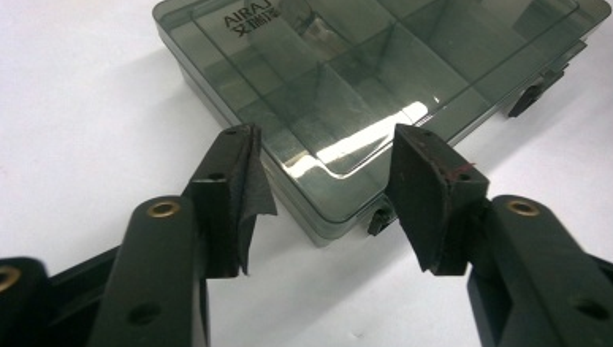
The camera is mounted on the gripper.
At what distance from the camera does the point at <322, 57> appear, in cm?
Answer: 16.2 centimetres.
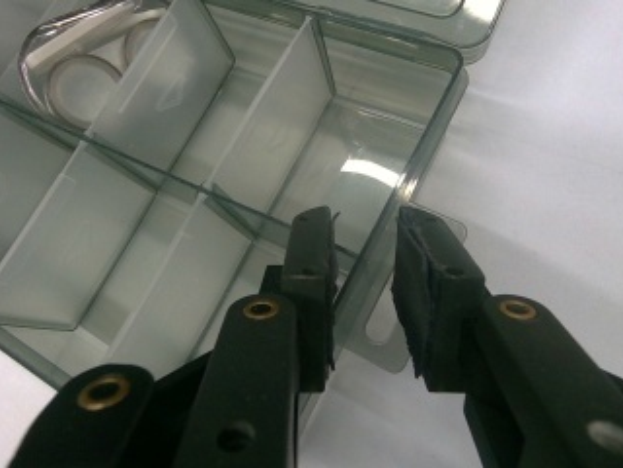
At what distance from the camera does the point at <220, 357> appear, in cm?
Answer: 6.1 centimetres.
